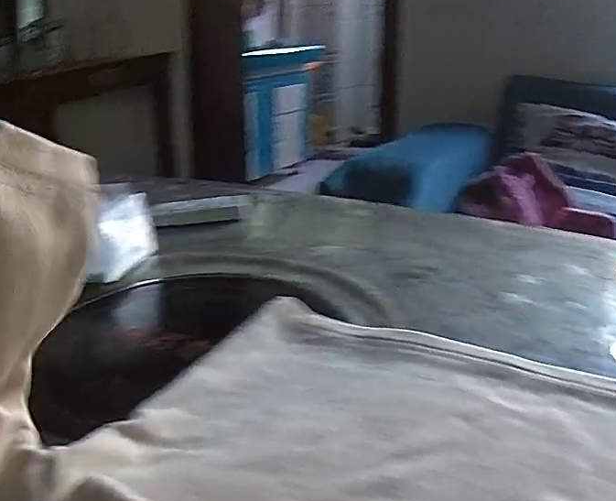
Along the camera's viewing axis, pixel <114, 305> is 51.0 cm out.
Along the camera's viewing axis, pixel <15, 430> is 30.5 cm out.
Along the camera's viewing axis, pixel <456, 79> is 208.3 cm out.
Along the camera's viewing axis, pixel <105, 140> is 274.0 cm out.
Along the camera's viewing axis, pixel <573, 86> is 184.6 cm out.
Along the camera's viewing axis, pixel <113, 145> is 272.9 cm out.
